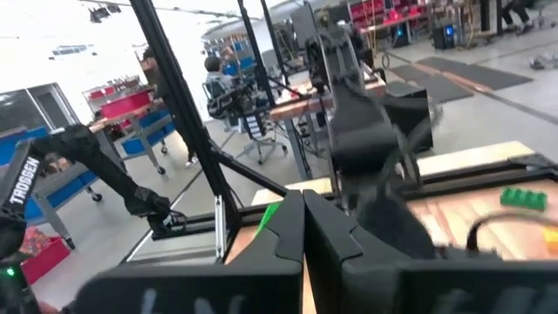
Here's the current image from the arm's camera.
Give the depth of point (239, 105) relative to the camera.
Approximately 2174 mm.
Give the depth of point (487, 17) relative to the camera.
Approximately 5048 mm.
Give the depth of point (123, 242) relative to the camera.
Approximately 2705 mm.
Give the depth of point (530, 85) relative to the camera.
Approximately 3104 mm.
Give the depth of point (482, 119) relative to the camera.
Approximately 2733 mm.
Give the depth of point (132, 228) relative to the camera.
Approximately 2913 mm.
